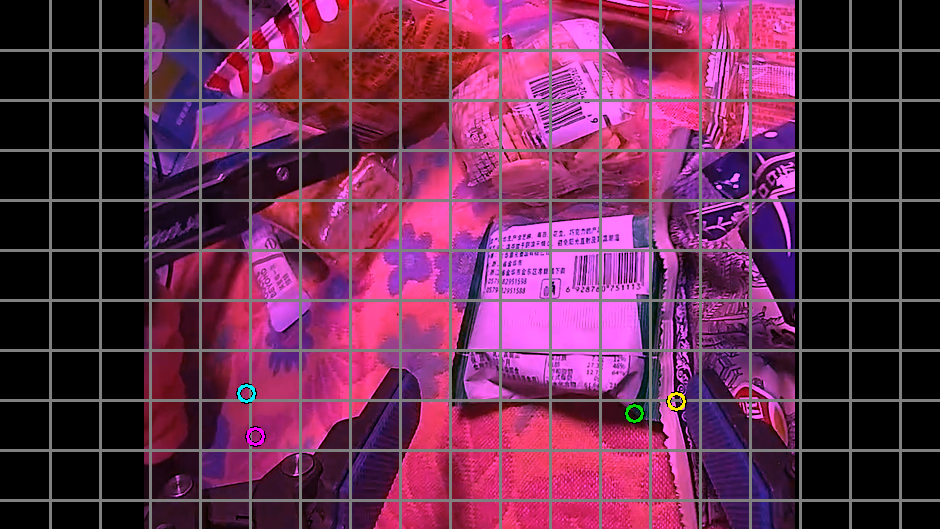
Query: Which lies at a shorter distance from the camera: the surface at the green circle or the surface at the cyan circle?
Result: The surface at the green circle, I think.
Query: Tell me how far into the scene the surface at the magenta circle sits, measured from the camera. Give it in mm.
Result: It's 198 mm away.
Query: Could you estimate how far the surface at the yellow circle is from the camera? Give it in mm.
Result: It's roughly 109 mm from the lens.
